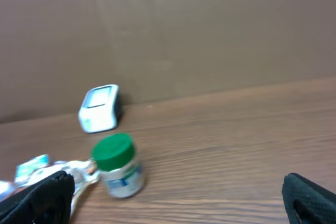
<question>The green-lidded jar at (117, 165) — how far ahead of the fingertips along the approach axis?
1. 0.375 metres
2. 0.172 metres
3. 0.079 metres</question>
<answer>2.</answer>
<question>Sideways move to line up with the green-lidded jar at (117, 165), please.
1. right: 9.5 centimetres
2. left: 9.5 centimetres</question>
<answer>2.</answer>
